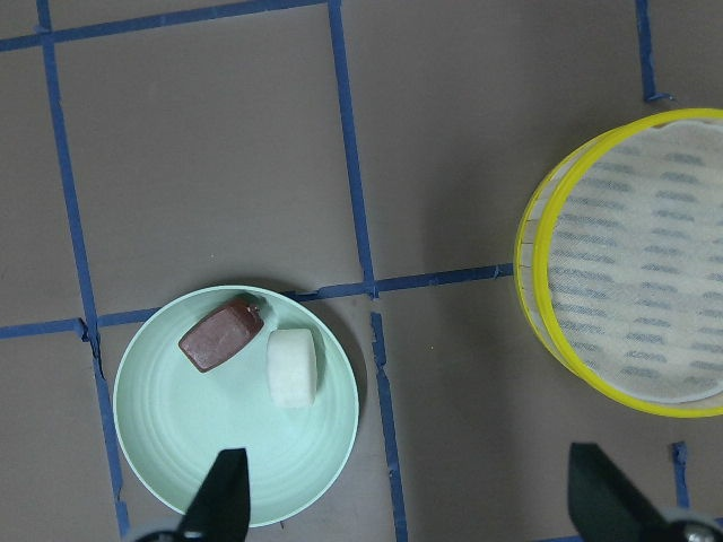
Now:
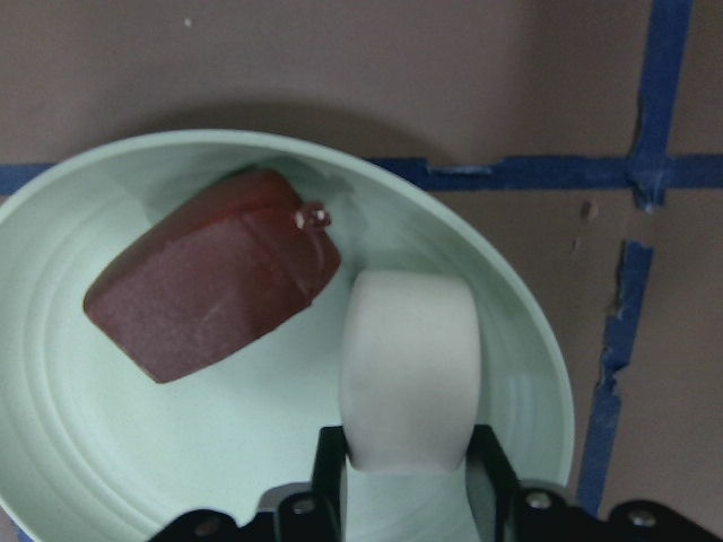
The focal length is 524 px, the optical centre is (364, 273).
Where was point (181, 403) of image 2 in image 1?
[205, 406]
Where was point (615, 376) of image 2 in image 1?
[382, 368]
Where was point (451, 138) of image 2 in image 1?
[302, 282]
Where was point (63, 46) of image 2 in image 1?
[169, 266]
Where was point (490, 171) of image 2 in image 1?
[317, 292]
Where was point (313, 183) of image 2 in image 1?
[254, 301]
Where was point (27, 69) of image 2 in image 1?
[155, 275]
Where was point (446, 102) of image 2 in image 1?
[298, 271]
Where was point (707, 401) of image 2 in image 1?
[422, 375]
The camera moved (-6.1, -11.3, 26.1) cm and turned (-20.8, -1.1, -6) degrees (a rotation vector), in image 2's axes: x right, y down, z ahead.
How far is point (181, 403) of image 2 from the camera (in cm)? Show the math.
Same point in image 1: (205, 406)
Lens distortion: small
Corrected for the turn = (205, 406) rotated by (20.8, 1.1, 6) degrees = (216, 197)
Shift in y = 197 − 403 = -206 px
Pixels from centre = 197 − 273 = -76 px
Depth = (focal length × move down − pixels from centre × move ahead) / shift = (524 × (-11.3) − (-76) × 26.1) / (-206) = (-5921.2 − (-1983.6)) / (-206) = -3937.6 / (-206) = 19.1 cm
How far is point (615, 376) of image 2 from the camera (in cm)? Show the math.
Same point in image 1: (382, 368)
Lens distortion: small
Corrected for the turn = (382, 368) rotated by (20.8, 1.1, 6) degrees = (392, 178)
Shift in x = 392 − 615 = -223 px
Pixels from centre = 392 − 364 = 28 px
Depth = (focal length × move right − pixels from centre × move ahead) / shift = (524 × (-6.1) − 28 × 26.1) / (-223) = (-3196.4 − 730.8) / (-223) = -3927.2 / (-223) = 17.6 cm
